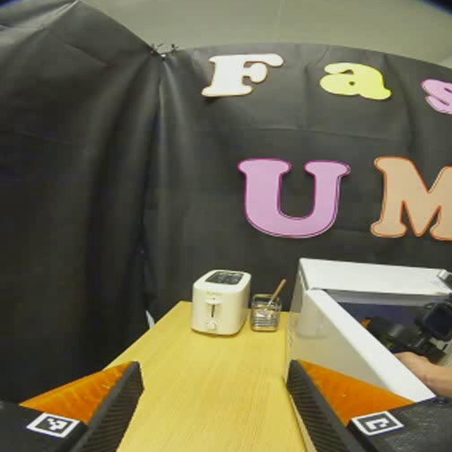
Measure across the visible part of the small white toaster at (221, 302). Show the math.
True size ≈ 13.4 cm
Edges: (192, 300), (247, 304)
Size in the image = √((247 - 192)² + (304 - 300)²) = 55 px
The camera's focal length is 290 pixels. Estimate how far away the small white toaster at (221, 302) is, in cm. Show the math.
Distance = focal length · true size / size in the image = 290 · 13.4 / 55 = 70.7 cm
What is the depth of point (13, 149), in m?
0.436
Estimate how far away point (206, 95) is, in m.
0.754
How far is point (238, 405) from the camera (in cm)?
43.7
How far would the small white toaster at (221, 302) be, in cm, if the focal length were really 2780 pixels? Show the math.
Distance = focal length · true size / size in the image = 2780 · 13.4 / 55 = 677.3 cm
